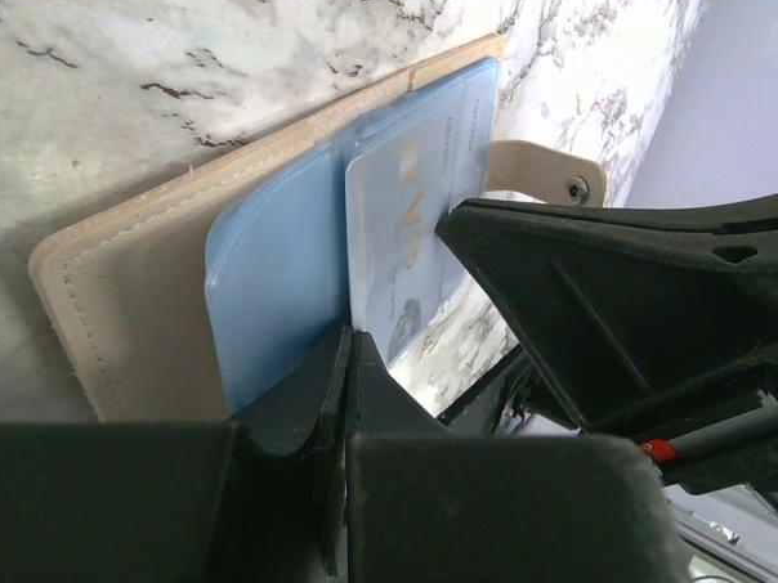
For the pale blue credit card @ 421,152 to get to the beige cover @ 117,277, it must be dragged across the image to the left.
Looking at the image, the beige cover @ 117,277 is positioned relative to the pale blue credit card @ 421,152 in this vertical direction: down.
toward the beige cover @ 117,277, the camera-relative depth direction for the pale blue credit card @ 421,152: closer
